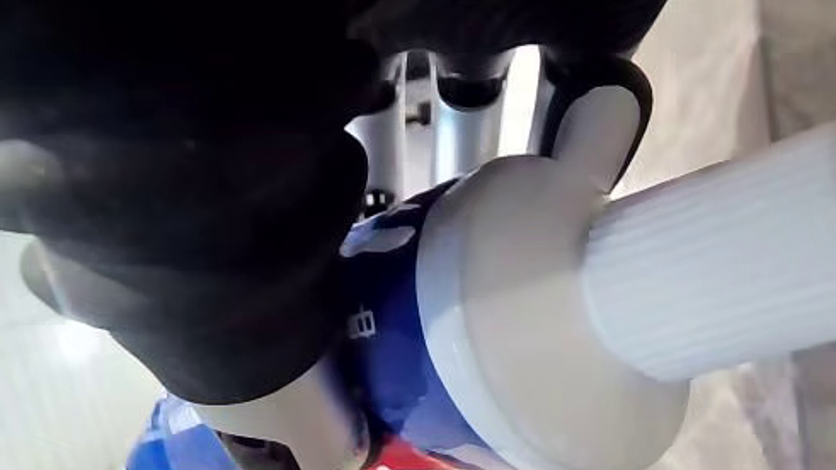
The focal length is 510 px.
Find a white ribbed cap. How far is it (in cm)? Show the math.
Pixel: (768, 252)
Edges: (712, 166), (774, 354)
Apparent size = √((774 - 712)² + (354 - 166)²) = 198 px
Actual size ≈ 2.5 cm
Distance = focal length × actual size / apparent size = 510 × 2.5 / 198 = 6.4 cm
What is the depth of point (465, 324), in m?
0.071
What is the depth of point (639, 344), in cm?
7.1
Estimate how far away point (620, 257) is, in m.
0.070
